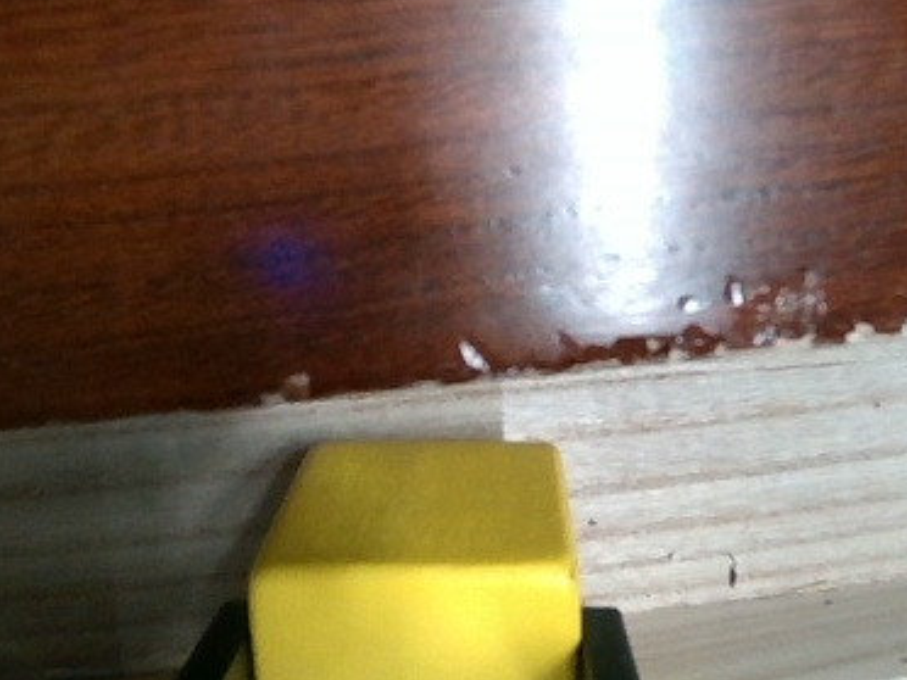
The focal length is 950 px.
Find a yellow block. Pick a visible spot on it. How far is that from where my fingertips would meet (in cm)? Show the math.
Where the fingertips would meet: at (426, 659), depth ≈ 16.4 cm
Yellow block: at (415, 591), depth ≈ 13.8 cm
Forward = object depth - fingertip depth = 13.8 - 16.4 = -2.6 cm
Right of the fingertips ≈ 0.0 cm
Down from the fingertips ≈ -1.9 cm
Distance = √(forward² + right² + down²) = √((-2.6)² + 0.0² + (-1.9)²) = 3.2 cm
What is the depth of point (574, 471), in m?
0.21
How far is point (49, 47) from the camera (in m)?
0.10
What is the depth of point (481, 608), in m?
0.14
